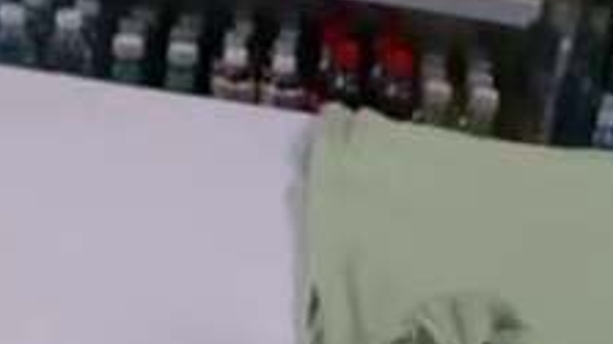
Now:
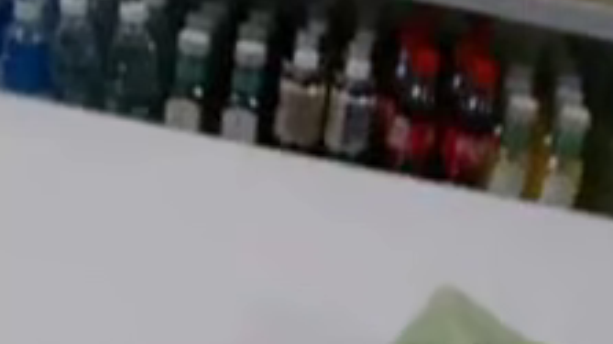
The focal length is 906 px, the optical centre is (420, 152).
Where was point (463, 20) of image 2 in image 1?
[378, 13]
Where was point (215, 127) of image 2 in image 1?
hidden
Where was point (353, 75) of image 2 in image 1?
[280, 70]
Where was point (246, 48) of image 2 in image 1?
[178, 49]
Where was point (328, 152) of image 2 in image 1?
hidden
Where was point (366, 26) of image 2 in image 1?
[290, 24]
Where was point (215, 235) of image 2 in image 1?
[188, 161]
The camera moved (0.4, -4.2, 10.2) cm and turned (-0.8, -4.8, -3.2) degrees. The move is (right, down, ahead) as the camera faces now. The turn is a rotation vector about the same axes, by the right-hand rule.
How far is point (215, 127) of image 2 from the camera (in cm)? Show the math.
In image 1: hidden, so can't triangulate
Depth: about 121.3 cm
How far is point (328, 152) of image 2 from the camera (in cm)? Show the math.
In image 1: hidden, so can't triangulate
Depth: about 122.0 cm
